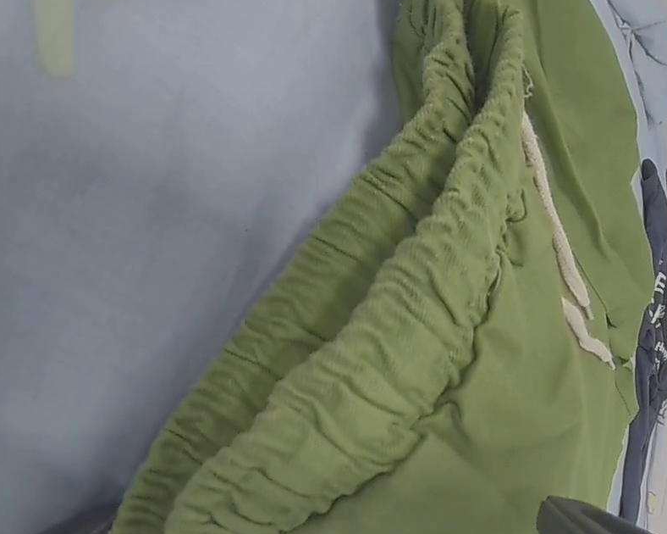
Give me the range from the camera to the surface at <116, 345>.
3.0 in.
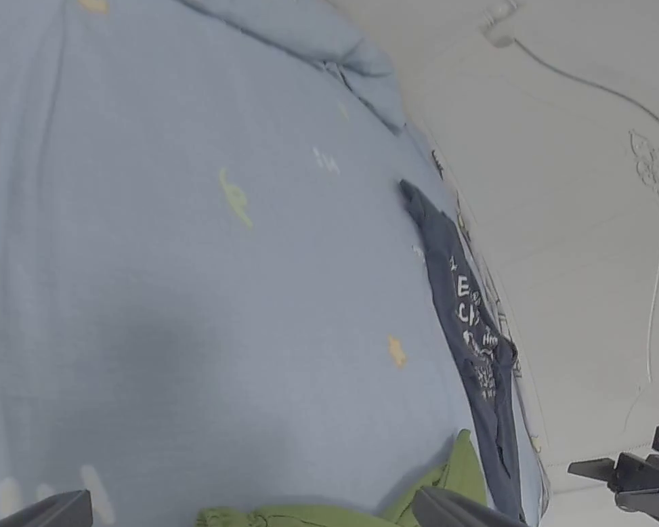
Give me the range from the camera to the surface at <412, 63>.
48.6 in.
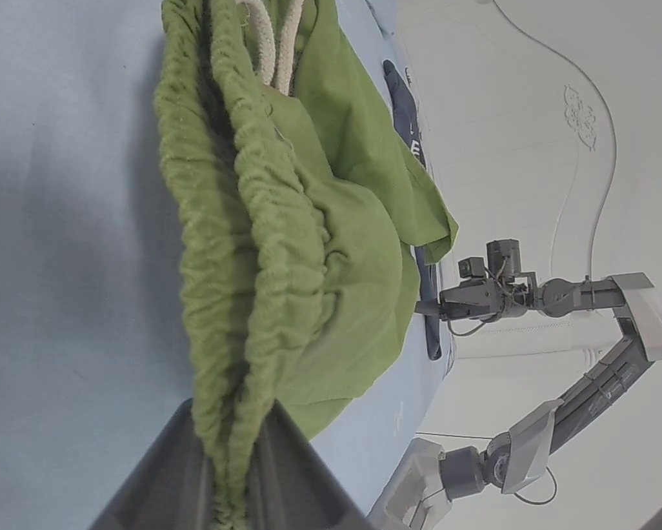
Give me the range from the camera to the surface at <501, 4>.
41.4 in.
